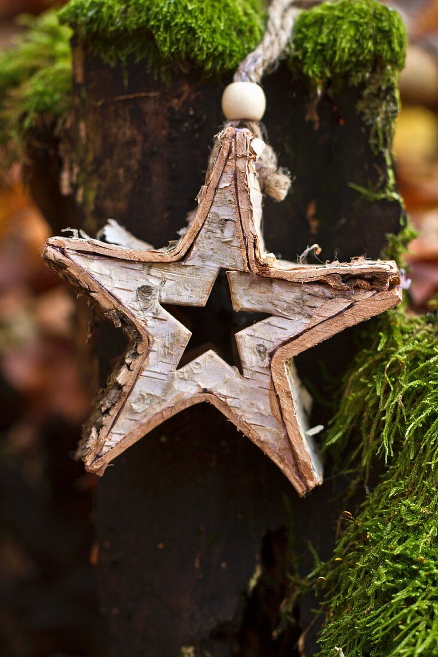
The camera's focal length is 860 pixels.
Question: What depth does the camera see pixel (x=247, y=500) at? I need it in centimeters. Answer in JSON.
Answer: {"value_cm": 28.5}

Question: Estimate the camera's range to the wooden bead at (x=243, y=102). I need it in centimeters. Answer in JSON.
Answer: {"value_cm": 25.5}

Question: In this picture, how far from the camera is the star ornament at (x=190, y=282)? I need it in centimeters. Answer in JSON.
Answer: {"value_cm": 24.7}

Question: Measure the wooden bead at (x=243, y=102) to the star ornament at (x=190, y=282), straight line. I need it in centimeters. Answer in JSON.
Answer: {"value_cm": 5.7}

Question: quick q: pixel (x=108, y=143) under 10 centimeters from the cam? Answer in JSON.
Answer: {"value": false}

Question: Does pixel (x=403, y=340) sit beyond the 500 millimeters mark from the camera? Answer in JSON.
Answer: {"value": false}

